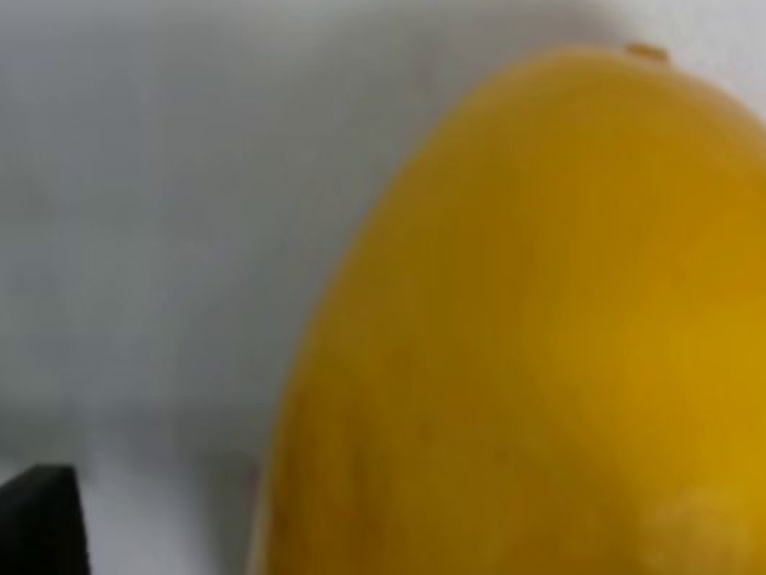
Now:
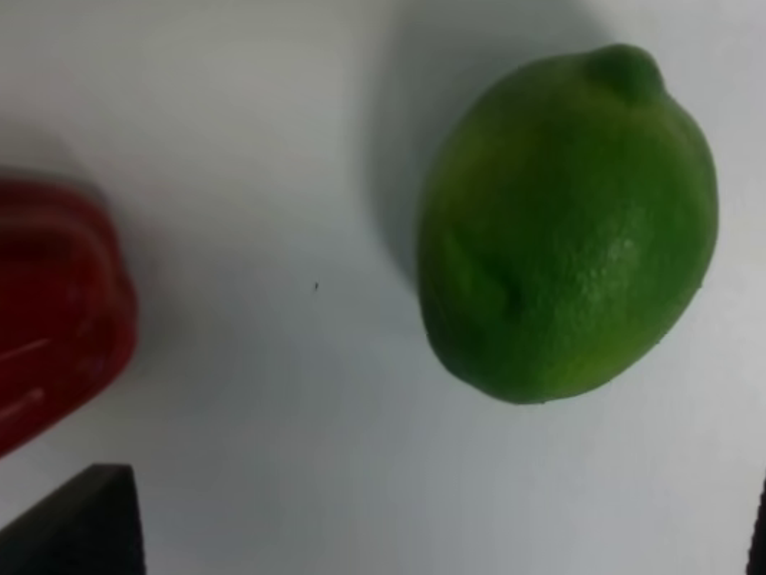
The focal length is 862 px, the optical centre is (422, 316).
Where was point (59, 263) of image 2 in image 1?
out of view
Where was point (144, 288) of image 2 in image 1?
out of view
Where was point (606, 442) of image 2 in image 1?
out of view
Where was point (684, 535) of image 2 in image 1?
out of view
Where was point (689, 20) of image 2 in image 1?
out of view
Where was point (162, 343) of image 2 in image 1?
out of view
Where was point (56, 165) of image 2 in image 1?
out of view
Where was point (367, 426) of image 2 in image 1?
out of view
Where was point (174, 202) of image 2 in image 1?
out of view
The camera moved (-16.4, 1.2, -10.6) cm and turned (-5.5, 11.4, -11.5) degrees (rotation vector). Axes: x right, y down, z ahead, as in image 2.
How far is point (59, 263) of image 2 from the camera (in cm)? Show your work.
Match in image 1: out of view, so can't triangulate
Depth ~ 21.0 cm
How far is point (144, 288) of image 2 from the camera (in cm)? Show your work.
Match in image 1: out of view, so can't triangulate
Depth ~ 24.4 cm
